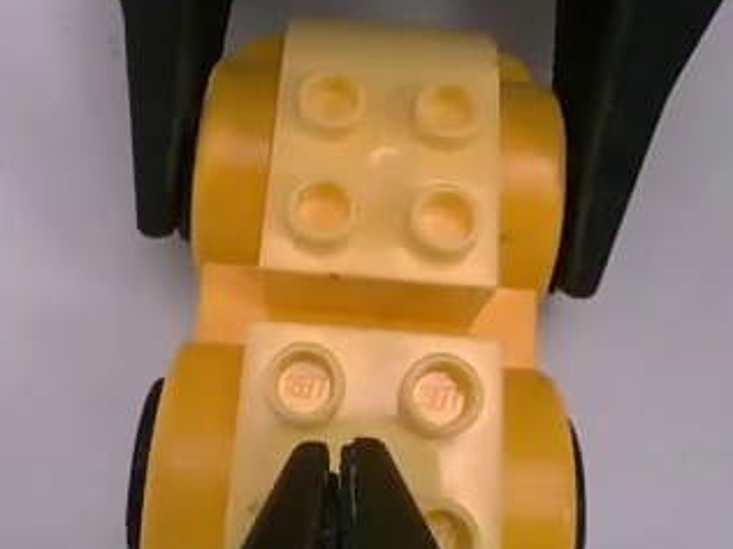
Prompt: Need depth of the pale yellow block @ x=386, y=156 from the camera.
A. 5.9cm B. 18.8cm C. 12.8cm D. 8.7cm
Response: C. 12.8cm

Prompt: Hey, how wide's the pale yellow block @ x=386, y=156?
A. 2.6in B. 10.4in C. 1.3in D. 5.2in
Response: C. 1.3in

